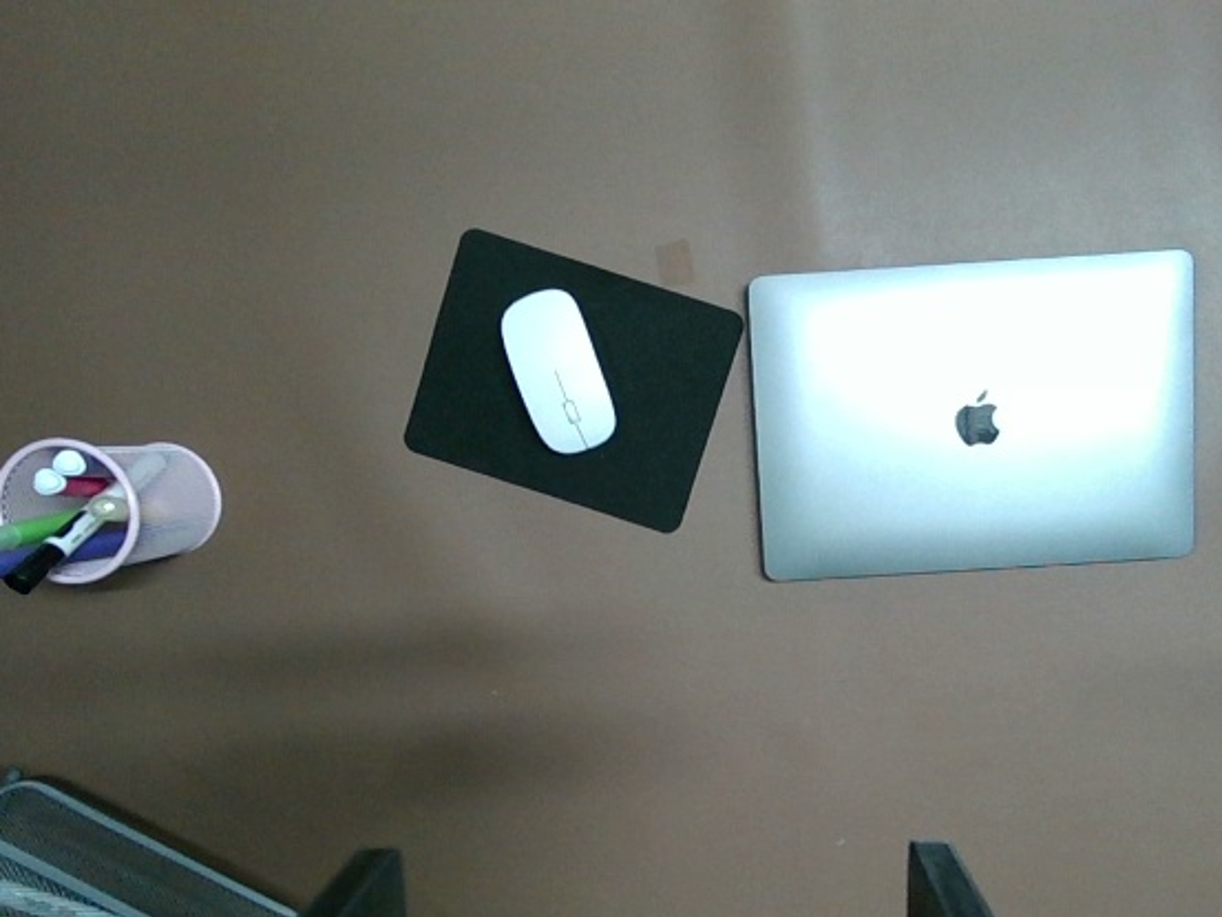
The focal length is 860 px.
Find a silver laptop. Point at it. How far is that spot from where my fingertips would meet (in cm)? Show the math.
Where the fingertips would meet: at (660, 863), depth ≈ 16.4 cm
Silver laptop: at (960, 418), depth ≈ 58.9 cm
Ahead = object depth − fingertip depth = 58.9 − 16.4 = 42.5 cm
Right of the fingertips ≈ 18.0 cm
Down from the fingertips ≈ -14.6 cm
Distance = √(ahead² + right² + down²) = √(42.5² + 18.0² + (-14.6)²) = 48.4 cm
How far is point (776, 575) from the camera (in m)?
0.606
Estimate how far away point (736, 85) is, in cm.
57.4
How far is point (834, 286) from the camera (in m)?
0.582
